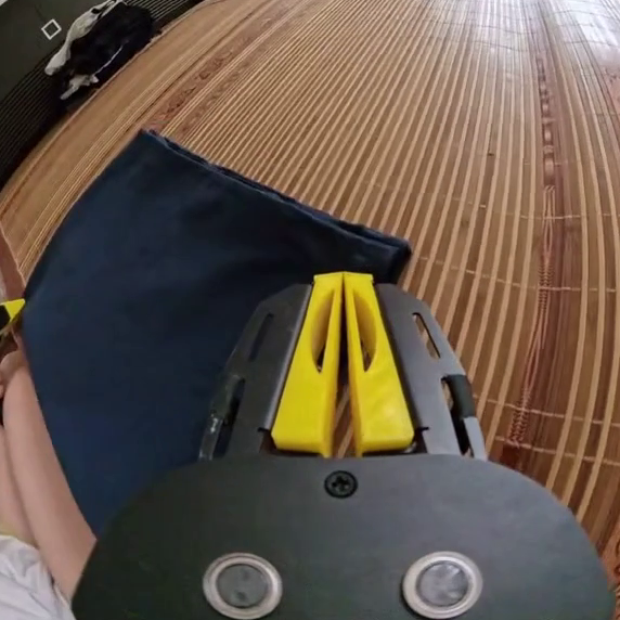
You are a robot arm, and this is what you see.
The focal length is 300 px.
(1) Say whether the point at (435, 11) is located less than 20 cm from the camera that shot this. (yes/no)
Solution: No.
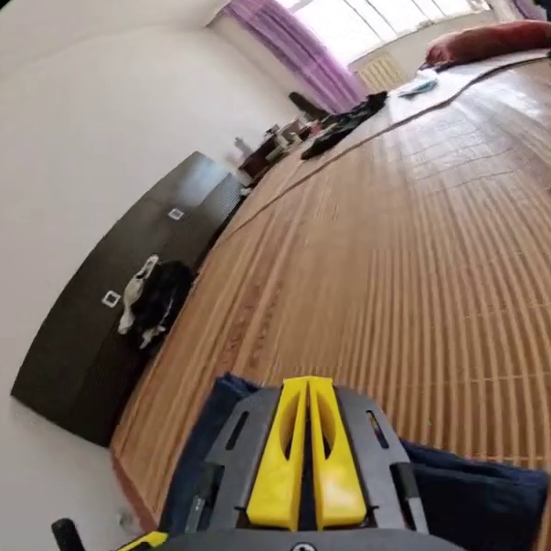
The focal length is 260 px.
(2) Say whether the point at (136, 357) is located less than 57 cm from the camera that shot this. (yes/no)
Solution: No.
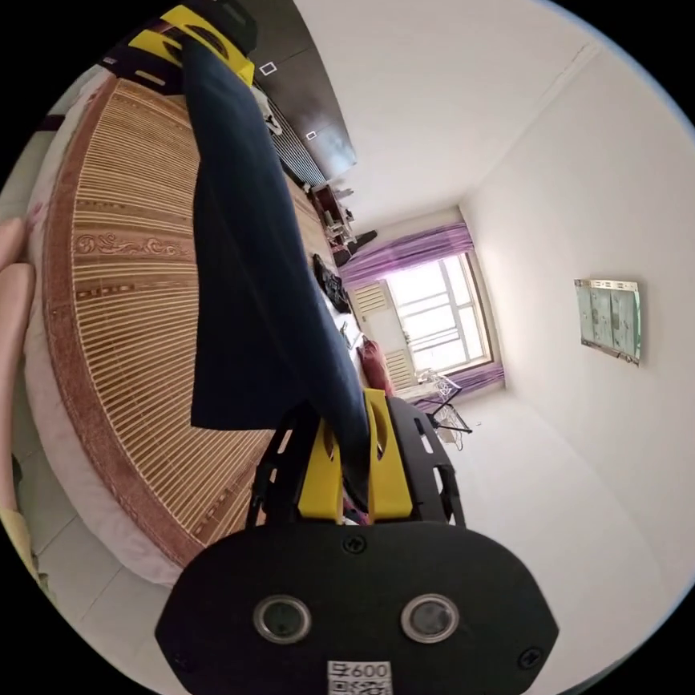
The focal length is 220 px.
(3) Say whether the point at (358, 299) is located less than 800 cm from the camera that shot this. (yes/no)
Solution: Yes.
